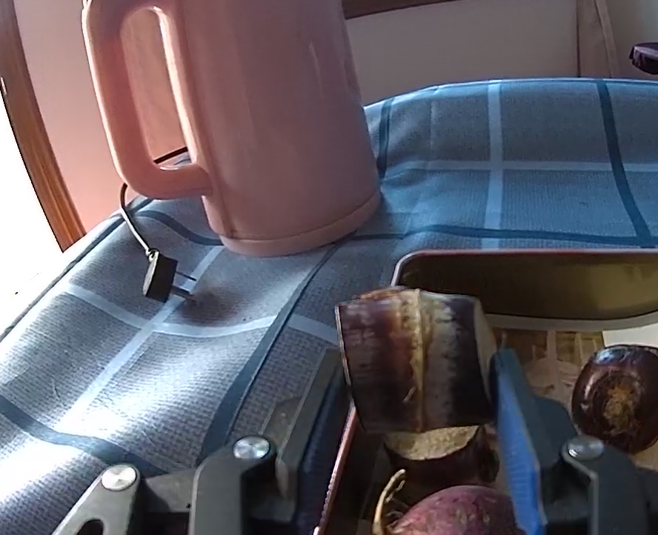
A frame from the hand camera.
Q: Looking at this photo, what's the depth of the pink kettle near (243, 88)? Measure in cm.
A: ~26.7 cm
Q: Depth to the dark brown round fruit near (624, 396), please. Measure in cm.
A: ~13.3 cm
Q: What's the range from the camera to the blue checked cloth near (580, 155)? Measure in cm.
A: ~32.8 cm
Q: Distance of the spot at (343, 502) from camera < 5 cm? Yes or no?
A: no
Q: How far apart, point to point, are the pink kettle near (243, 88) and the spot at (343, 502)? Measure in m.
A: ~0.238 m
